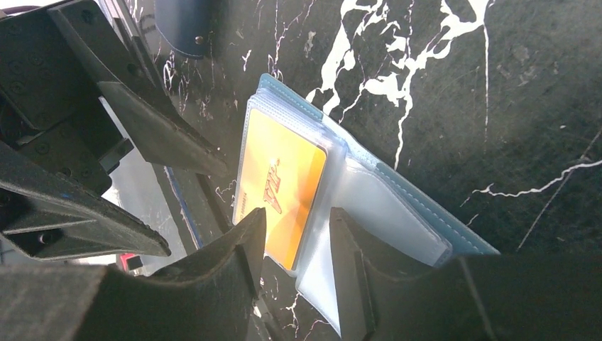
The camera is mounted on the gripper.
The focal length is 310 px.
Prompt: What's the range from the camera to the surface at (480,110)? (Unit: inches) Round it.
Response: 4 inches.

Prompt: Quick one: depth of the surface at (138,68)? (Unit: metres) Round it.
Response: 0.18 metres.

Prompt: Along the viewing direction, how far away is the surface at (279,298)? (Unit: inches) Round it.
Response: 9 inches.

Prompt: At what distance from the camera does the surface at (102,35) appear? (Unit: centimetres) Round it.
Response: 17 centimetres.

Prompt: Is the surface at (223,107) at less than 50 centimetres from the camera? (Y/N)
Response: Y.

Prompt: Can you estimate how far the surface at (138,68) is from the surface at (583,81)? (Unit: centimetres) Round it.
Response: 20 centimetres.

